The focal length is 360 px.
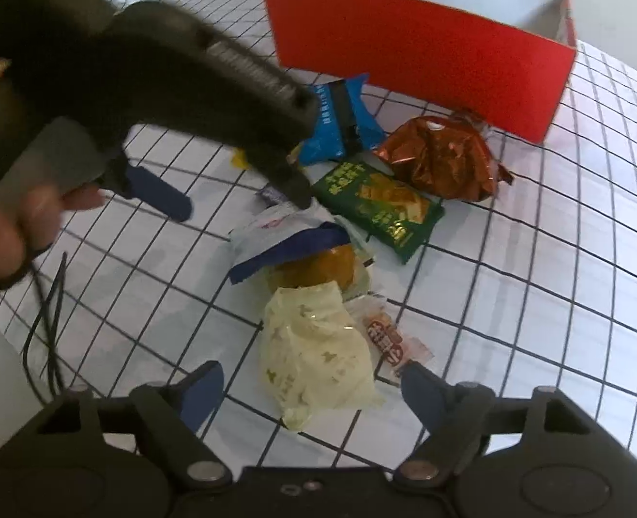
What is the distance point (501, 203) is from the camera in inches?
9.48

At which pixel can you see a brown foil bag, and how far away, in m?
(443,156), 0.214 m

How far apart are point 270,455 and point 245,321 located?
8.3 cm

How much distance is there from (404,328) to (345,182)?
0.11 m

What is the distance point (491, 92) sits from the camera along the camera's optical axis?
0.820ft

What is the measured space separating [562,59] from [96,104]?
27.8 cm

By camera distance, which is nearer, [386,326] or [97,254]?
[386,326]

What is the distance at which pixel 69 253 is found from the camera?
26.5 centimetres

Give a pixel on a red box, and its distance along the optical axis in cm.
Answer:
(419, 54), 25.6 cm

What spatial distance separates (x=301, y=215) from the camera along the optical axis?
196 millimetres

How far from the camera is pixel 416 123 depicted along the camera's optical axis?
22.0cm

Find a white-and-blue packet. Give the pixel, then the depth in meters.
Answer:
(279, 231), 0.189 meters

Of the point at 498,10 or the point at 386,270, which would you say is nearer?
the point at 386,270

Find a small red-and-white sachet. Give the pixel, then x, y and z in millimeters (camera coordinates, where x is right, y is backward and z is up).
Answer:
(390, 336), at (40, -193, -42)

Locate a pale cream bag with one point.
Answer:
(315,355)

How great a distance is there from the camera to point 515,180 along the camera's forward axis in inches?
9.85

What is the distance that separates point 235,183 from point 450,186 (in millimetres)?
160

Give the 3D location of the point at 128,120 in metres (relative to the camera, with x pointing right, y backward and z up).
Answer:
(-0.068, -0.110, 0.051)

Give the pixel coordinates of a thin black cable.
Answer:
(49, 312)

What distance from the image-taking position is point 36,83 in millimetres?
76

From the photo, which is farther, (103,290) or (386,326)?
(103,290)

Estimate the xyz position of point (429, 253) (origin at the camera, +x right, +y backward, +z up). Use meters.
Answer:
(0.072, -0.228, 0.004)

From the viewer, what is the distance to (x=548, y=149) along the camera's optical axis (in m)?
0.26
